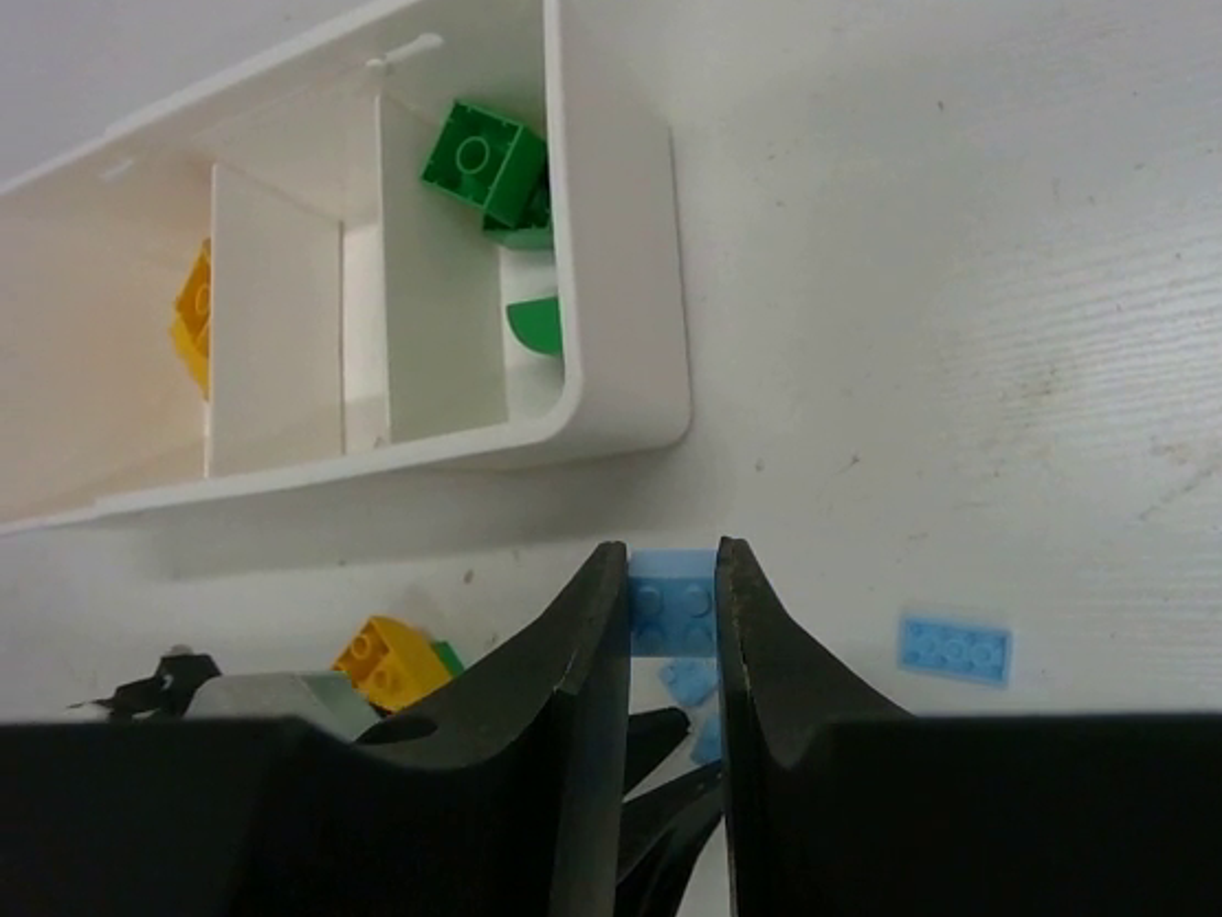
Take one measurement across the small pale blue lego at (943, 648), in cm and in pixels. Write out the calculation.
True span ≈ 3.1 cm
Edge pixels: (900, 642), (1009, 658)
Apparent span = √((1009 - 900)² + (658 - 642)²) = 110 px
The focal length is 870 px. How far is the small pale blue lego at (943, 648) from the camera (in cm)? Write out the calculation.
Depth = focal length · true span / apparent span = 870 · 3.1 / 110 = 24.5 cm
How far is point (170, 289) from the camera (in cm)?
40.9
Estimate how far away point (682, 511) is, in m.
0.302
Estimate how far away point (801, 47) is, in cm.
30.0
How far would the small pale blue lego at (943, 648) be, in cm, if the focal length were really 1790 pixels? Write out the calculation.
Depth = focal length · true span / apparent span = 1790 · 3.1 / 110 = 50.4 cm
